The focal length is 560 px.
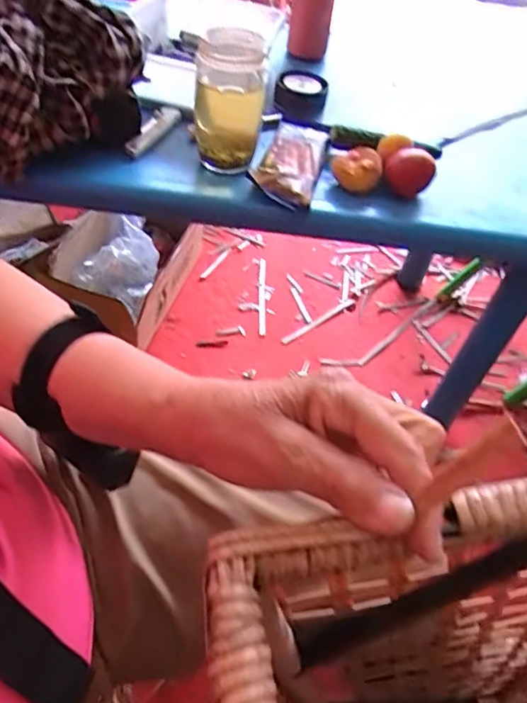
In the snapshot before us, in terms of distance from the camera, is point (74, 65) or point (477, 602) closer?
point (477, 602)

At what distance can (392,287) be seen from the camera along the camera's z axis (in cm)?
120.6

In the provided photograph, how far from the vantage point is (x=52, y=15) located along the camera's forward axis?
1.826 ft

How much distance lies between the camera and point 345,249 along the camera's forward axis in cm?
125.9

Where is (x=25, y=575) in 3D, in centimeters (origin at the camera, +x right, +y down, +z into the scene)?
(-12.7, 12.0, 29.8)

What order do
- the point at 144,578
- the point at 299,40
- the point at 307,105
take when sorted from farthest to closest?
the point at 299,40 → the point at 307,105 → the point at 144,578

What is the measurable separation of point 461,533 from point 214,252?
105.5 cm

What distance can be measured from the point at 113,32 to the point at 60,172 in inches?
6.04

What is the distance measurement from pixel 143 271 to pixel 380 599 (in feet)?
2.72

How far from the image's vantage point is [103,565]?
0.36 meters

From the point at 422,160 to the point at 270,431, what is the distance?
47.4 centimetres

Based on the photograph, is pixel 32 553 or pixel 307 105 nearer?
pixel 32 553

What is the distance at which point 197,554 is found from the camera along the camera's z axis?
373 millimetres

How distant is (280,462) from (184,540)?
0.552ft

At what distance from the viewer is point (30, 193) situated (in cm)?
57.6

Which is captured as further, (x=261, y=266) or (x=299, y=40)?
(x=261, y=266)

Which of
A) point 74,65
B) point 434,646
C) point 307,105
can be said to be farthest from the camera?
point 307,105

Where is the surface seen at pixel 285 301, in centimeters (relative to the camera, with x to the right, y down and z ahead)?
(4.8, -10.7, 119.1)

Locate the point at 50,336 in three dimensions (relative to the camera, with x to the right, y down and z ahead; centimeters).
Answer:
(-12.3, -0.9, 32.2)

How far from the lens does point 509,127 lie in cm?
78.4

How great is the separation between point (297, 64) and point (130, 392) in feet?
2.24

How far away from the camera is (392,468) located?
238 millimetres

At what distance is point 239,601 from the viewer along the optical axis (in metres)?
0.23
